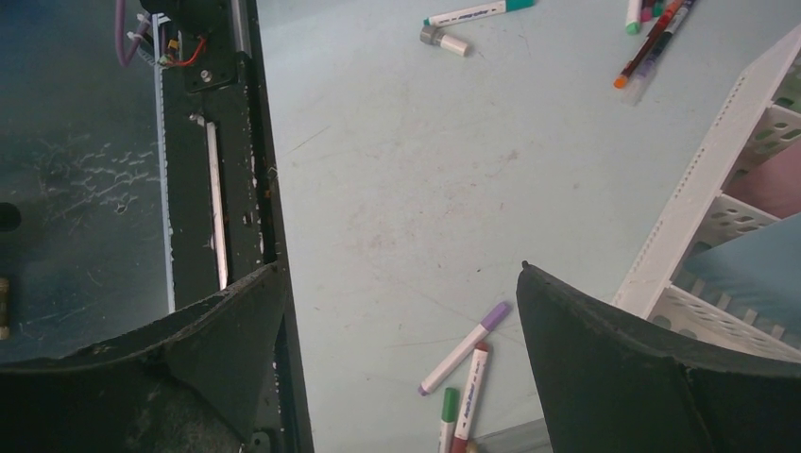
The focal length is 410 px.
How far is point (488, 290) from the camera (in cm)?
41.7
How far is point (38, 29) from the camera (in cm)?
58.7
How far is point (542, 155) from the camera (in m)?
0.426
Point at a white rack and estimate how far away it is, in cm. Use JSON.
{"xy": [755, 129], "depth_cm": 33.3}
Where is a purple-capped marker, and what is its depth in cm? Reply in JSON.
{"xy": [493, 318], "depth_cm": 40.4}
